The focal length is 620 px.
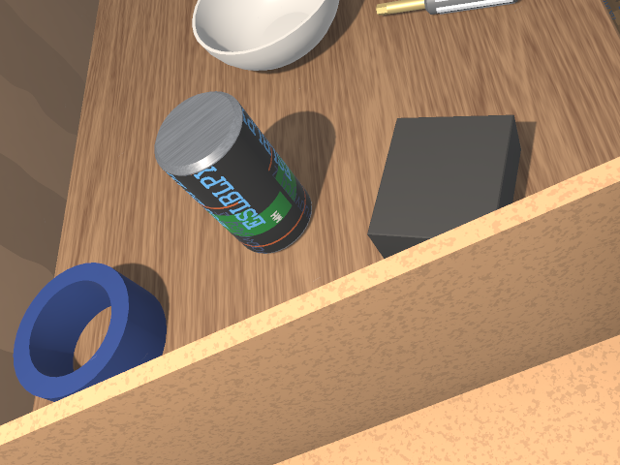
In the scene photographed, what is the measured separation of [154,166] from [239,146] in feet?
0.724

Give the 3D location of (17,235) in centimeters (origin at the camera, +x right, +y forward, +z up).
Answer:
(-36.2, 76.2, -0.4)

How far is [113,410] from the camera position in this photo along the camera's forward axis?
0.894 feet

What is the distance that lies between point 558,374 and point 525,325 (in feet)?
0.225

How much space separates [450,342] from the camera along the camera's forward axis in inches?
11.87

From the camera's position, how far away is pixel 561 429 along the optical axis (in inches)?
13.41

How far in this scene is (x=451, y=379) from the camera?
345 millimetres

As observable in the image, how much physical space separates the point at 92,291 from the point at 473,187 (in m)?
0.307

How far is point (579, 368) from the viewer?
35.1 centimetres

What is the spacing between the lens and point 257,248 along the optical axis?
471mm

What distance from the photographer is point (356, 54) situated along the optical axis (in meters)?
0.546

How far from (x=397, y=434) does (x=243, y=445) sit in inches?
3.69

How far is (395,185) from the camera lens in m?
0.413

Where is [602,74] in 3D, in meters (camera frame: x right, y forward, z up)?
(0.207, 0.438, 0.112)

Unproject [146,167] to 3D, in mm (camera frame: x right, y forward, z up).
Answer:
(-156, 586, 62)

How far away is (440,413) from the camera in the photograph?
1.214 feet

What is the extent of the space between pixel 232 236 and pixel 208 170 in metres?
0.127

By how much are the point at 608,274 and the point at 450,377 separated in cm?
10.4
